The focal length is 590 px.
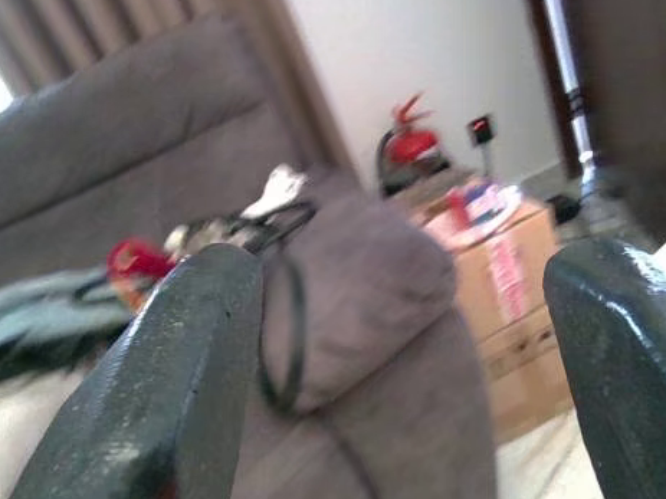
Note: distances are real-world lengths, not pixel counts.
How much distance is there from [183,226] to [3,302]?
0.297 meters

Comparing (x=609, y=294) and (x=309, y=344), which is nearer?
(x=609, y=294)

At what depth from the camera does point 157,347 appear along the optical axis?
0.068m

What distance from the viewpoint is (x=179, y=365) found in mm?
65

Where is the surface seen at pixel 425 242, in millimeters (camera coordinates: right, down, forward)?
(123, -10, 777)

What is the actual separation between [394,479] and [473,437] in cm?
13.0

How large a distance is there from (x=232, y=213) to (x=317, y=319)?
43.2 centimetres

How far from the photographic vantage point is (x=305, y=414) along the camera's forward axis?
791 mm

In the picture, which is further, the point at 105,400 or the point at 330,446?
the point at 330,446

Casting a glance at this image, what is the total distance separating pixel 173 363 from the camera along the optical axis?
0.065m

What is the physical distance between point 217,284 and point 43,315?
0.922m

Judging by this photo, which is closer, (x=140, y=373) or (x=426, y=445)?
(x=140, y=373)

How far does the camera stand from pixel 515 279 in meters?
1.012

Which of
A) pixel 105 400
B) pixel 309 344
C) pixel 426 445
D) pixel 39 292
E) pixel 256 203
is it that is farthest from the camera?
pixel 256 203

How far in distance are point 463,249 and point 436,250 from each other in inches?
8.63

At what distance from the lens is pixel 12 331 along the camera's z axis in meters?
0.874

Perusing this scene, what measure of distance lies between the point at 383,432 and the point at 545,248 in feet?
1.461

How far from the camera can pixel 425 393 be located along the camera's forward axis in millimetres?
815

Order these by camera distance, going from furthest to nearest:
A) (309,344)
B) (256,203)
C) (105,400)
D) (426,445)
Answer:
(256,203)
(426,445)
(309,344)
(105,400)

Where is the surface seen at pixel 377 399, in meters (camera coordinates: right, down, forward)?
(0.061, 0.203, 0.798)

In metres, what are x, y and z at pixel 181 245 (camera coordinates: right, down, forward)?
(-0.254, -0.008, 0.998)

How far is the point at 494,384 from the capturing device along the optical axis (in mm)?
1062

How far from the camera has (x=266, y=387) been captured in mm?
818
